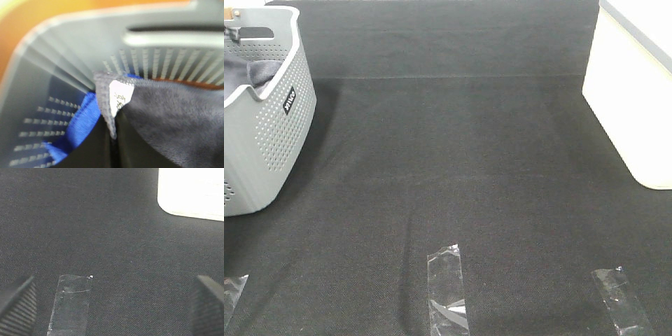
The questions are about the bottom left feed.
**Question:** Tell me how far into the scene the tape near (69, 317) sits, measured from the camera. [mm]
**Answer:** 365

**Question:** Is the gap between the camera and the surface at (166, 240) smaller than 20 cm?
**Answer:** No.

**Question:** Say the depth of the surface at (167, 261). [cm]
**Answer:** 41.3

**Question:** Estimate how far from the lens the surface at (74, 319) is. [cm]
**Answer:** 36.4

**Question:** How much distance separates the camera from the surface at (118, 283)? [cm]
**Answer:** 39.3

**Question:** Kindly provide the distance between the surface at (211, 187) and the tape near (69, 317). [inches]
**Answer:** 10.2

